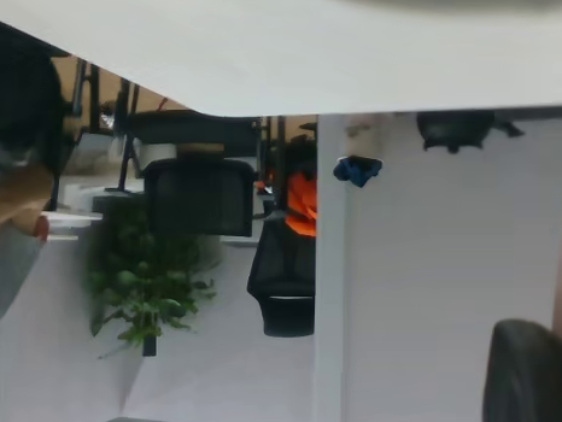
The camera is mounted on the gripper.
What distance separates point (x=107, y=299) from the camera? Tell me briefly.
The z-distance from the camera to point (x=107, y=299) is 6110 mm.

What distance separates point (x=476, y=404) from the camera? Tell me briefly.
The z-distance from the camera to point (x=476, y=404) is 1489 mm.

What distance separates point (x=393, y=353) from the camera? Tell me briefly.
The z-distance from the camera to point (x=393, y=353) is 1555 mm.

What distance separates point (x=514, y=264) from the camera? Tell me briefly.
The z-distance from the camera to point (x=514, y=264) is 1457 mm.

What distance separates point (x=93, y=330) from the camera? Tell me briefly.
The z-distance from the camera to point (x=93, y=330) is 5755 mm.

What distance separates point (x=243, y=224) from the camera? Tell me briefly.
The z-distance from the camera to point (x=243, y=224) is 3339 mm.

